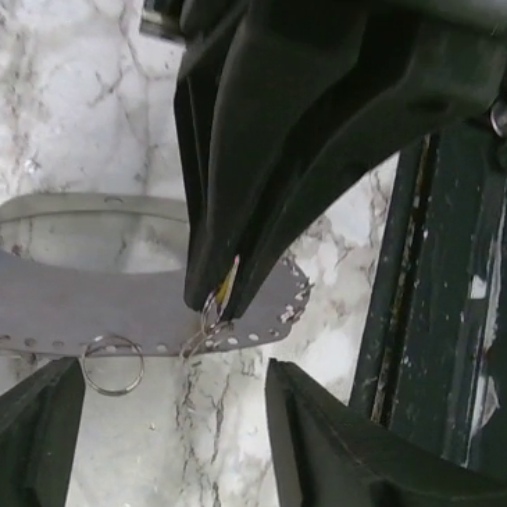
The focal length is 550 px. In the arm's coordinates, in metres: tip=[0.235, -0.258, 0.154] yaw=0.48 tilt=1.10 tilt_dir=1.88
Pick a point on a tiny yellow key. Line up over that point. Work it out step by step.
Tiny yellow key: at (222, 291)
Spot straight below the gripper: (99, 393)
Offset right in the picture ≈ 0.024 m
Offset up in the picture ≈ 0.031 m
Picture right, in the arm's axes = (cos(yaw), sin(yaw)) = (cos(0.48), sin(0.48)) = (0.887, 0.462)
Picture up, in the arm's axes = (-sin(yaw), cos(yaw)) = (-0.462, 0.887)
Move = offset right * picture right + offset up * picture up = 0.024 * (0.887, 0.462) + 0.031 * (-0.462, 0.887) = (0.007, 0.039) m
Goal = tip + move = (0.235, -0.258) + (0.007, 0.039) = (0.242, -0.219) m
Length of the move = sqrt(0.007^2 + 0.039^2) = 0.040 m
Lined up before the move (within 0.02 m)? 0.040 >= 0.02, so no
